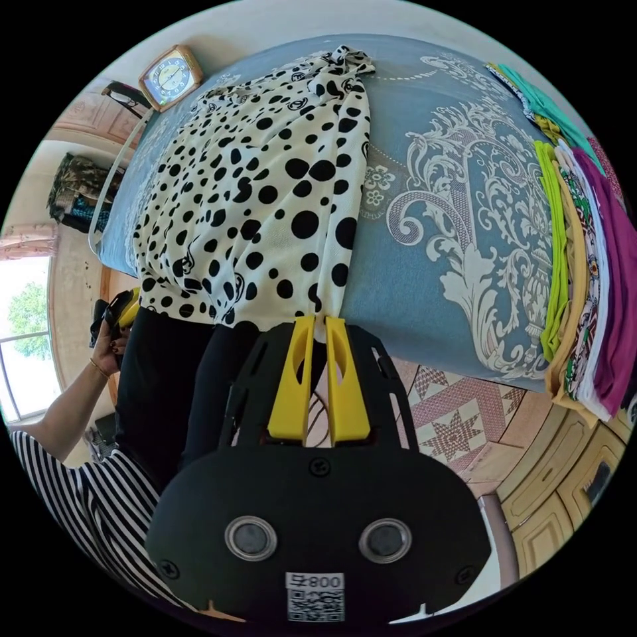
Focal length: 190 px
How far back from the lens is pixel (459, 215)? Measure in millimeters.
About 121 millimeters.
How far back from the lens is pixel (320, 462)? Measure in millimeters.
About 47 millimeters.
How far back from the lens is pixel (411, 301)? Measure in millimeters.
About 140 millimeters.
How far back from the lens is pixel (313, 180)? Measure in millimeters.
About 144 millimeters.
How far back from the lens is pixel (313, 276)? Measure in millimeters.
About 156 millimeters.
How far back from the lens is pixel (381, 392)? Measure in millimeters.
About 72 millimeters.
